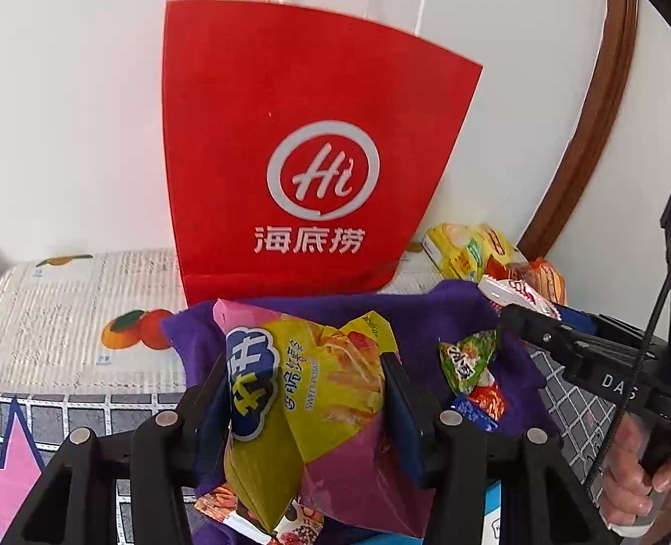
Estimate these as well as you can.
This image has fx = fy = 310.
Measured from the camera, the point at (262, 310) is 11 centimetres away.
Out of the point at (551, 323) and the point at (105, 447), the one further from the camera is the point at (551, 323).
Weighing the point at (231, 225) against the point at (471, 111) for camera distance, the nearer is the point at (231, 225).
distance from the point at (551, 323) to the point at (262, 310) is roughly 16 centimetres
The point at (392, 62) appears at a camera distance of 17 centimetres.
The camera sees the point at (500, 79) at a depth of 33 centimetres.
